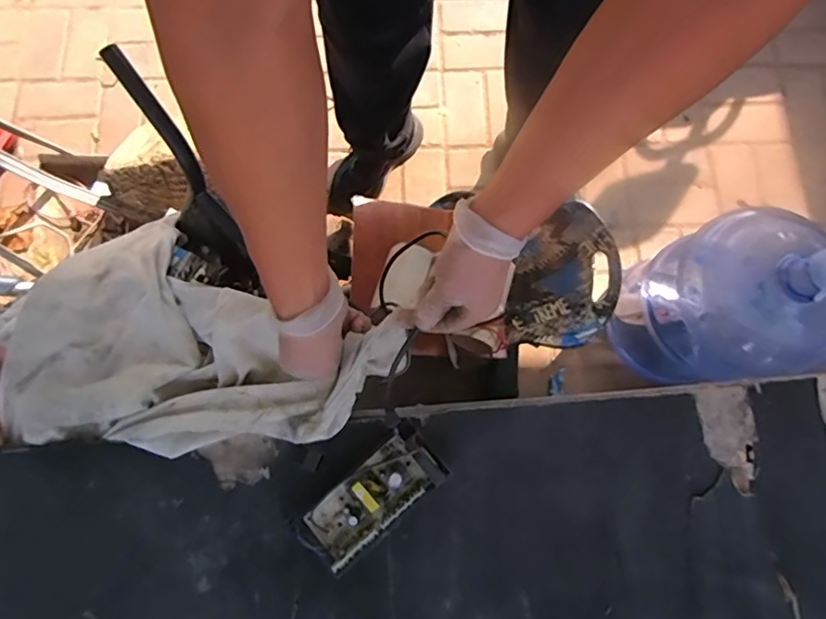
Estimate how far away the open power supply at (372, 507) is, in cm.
56.7
